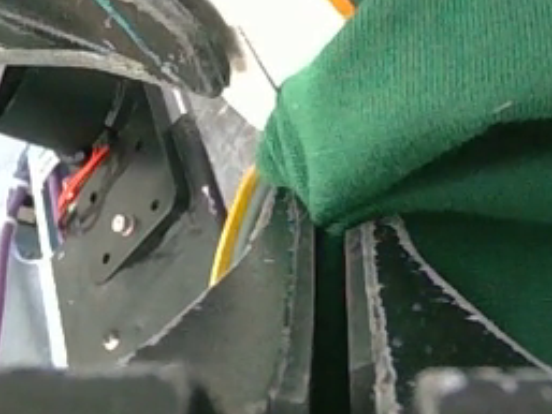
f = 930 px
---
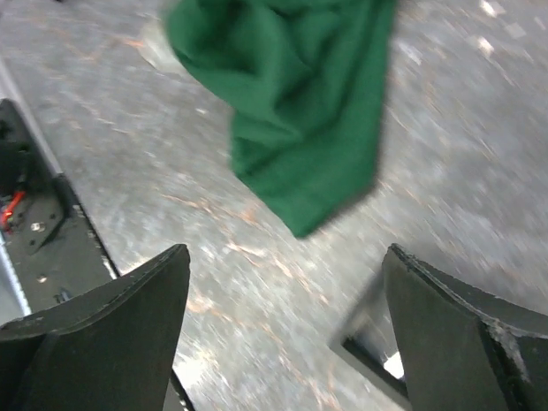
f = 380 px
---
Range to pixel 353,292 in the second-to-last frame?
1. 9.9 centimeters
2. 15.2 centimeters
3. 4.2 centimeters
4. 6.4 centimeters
1
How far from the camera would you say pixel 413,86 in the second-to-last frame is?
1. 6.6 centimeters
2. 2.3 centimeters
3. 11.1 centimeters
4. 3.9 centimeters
3
